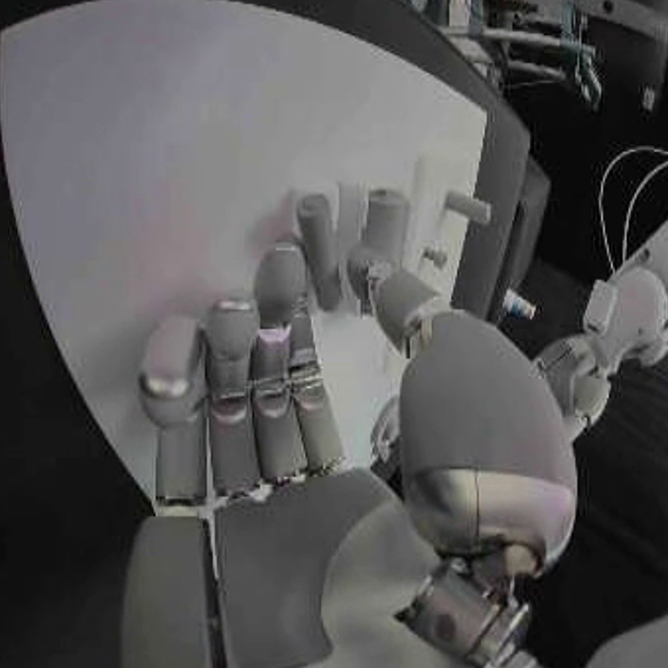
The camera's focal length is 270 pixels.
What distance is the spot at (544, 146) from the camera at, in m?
1.85 meters

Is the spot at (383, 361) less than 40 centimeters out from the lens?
yes

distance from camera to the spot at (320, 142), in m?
0.12 meters

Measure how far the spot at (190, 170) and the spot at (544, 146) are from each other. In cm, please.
313 centimeters

